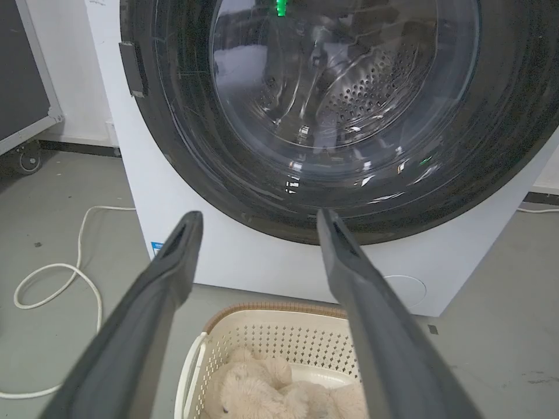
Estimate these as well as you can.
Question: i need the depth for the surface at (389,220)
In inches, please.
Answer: Somewhere near 16 in.

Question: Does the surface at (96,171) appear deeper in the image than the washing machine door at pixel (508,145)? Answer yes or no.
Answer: Yes

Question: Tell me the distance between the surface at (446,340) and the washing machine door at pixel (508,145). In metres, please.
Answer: Around 0.44 m, point to point.

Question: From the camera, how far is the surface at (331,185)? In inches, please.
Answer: I'd say 16 in.

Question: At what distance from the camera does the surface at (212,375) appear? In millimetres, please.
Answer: 421 mm or so.

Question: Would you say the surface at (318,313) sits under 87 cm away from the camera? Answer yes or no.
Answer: Yes

